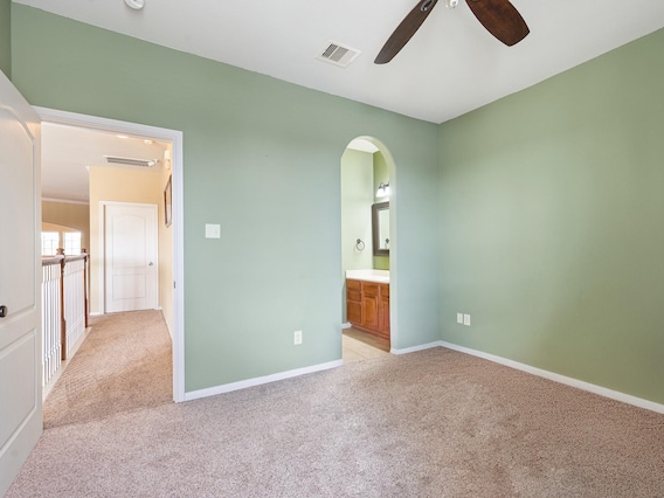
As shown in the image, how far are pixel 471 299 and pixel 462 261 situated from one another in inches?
17.6

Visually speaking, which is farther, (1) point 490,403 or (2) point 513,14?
(1) point 490,403

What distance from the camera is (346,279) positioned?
189 inches

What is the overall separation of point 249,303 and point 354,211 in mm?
2663

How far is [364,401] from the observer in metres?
2.49

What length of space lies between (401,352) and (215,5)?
3.50m

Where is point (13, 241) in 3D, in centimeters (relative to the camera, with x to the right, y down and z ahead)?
(-162, -4, 165)

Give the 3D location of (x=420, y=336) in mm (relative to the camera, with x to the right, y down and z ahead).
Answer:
(1048, 1033, 3827)

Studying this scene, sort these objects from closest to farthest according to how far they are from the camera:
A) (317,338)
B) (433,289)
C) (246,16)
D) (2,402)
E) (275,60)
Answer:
(2,402) → (246,16) → (275,60) → (317,338) → (433,289)

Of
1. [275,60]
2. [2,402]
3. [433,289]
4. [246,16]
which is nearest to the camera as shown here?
[2,402]

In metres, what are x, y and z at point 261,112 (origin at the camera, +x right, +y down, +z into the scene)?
(-0.63, -1.21, 2.87)

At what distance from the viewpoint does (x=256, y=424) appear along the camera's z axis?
217 centimetres

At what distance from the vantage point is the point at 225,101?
2.72m

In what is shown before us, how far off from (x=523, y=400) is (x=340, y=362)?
1594 millimetres

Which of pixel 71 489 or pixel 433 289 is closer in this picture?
pixel 71 489

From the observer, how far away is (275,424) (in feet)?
7.12

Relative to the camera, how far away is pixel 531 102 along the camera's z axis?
3083 mm

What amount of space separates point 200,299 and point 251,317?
46 cm

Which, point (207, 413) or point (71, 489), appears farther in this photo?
point (207, 413)

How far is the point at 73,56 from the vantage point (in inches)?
86.8

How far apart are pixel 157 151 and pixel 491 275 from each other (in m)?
4.97

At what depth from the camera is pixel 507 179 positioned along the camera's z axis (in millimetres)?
3288

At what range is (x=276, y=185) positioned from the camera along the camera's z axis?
115 inches
